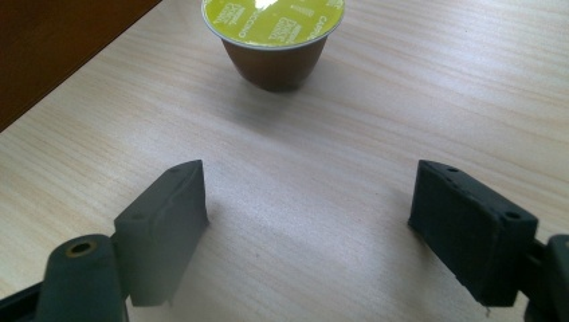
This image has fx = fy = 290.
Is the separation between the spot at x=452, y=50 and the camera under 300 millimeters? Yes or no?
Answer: Yes.
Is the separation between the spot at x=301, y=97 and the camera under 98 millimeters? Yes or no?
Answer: No.
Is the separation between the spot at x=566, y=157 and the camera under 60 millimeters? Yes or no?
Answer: No.
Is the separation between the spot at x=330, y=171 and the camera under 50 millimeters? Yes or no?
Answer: No.
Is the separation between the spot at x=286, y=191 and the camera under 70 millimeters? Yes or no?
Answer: No.
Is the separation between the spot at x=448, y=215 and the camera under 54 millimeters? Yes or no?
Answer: No.
